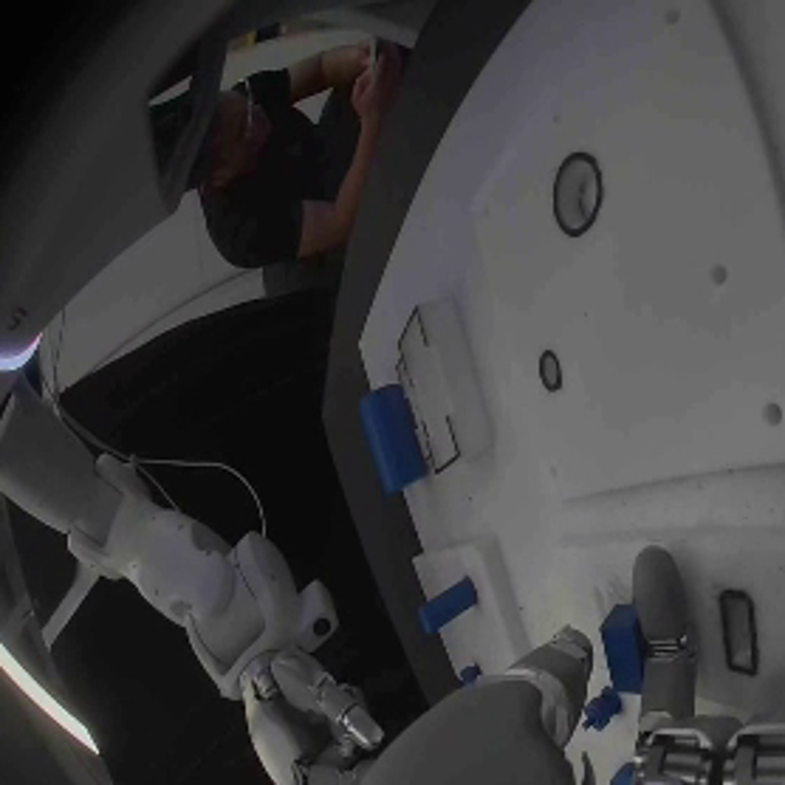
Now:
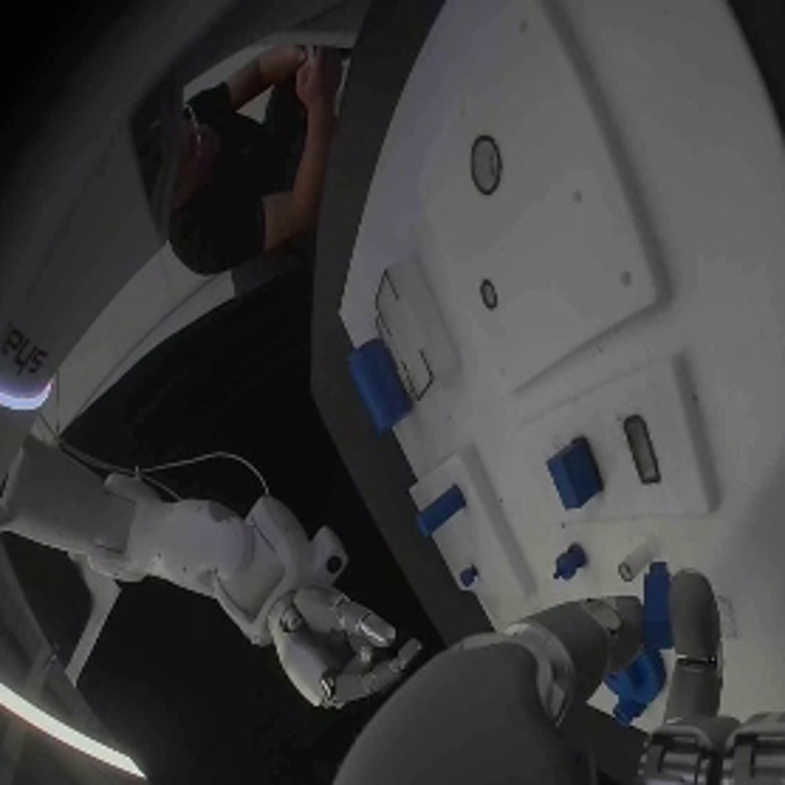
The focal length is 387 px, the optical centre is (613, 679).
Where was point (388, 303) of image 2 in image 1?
[414, 347]
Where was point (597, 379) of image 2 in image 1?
[686, 521]
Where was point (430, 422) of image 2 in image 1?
[447, 497]
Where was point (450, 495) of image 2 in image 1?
[461, 588]
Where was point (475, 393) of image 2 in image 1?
[508, 483]
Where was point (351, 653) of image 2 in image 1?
[330, 739]
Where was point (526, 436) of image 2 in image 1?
[572, 558]
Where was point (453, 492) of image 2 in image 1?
[465, 586]
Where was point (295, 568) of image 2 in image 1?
[276, 626]
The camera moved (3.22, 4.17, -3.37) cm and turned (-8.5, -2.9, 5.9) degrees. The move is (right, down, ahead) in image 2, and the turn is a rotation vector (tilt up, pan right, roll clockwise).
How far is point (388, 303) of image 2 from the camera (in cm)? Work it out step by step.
Same point in image 1: (414, 347)
Lens distortion: too large to triangulate
Depth ≈ 17.6 cm
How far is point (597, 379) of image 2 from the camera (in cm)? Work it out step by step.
Same point in image 1: (686, 521)
Lens distortion: too large to triangulate
Depth ≈ 15.0 cm
